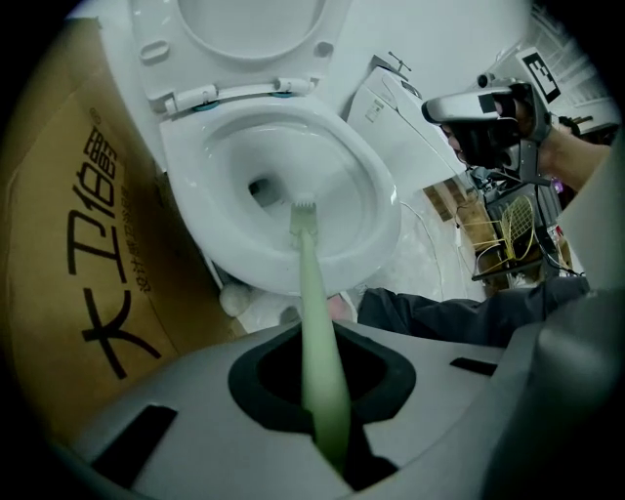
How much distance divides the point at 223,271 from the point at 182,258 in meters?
0.18

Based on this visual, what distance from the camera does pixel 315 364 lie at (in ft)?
0.21

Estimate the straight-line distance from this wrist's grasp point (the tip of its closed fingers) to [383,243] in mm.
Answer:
145

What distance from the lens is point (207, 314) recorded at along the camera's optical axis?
10.21 inches

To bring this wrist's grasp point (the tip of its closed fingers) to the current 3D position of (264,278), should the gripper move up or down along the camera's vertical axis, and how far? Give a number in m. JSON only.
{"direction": "up", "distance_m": 0.024}

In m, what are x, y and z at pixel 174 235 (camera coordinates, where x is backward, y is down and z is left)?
(-0.296, -0.035, 0.352)

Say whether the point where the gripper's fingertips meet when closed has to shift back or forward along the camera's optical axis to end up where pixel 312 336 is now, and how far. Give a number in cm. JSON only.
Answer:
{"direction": "back", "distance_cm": 3.3}

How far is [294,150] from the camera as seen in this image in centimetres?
33.6

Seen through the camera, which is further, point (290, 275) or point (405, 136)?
point (405, 136)

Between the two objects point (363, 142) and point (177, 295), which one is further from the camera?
point (363, 142)

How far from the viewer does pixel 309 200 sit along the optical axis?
0.28 metres

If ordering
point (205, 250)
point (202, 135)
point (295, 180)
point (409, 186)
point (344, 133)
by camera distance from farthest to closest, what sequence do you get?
1. point (409, 186)
2. point (295, 180)
3. point (344, 133)
4. point (202, 135)
5. point (205, 250)

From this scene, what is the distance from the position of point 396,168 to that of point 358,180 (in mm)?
525

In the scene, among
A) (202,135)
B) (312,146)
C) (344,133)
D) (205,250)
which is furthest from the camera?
(312,146)

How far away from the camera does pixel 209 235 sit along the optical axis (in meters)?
0.13

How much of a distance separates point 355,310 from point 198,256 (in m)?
0.60

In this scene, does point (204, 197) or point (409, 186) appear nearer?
point (204, 197)

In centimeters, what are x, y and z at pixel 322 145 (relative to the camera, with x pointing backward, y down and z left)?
(-31.0, -25.1, -2.6)

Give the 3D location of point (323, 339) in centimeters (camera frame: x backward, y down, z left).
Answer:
(-7.5, 5.1, -0.7)

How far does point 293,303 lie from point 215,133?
51.5cm

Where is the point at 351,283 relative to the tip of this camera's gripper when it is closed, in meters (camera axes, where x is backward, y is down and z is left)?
(-0.058, -0.013, -0.038)

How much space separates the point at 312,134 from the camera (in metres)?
0.30

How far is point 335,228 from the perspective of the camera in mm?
298

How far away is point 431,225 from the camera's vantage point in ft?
2.99

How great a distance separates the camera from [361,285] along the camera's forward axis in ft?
1.94

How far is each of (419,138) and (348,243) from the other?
0.61 metres

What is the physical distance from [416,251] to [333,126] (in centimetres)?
82.5
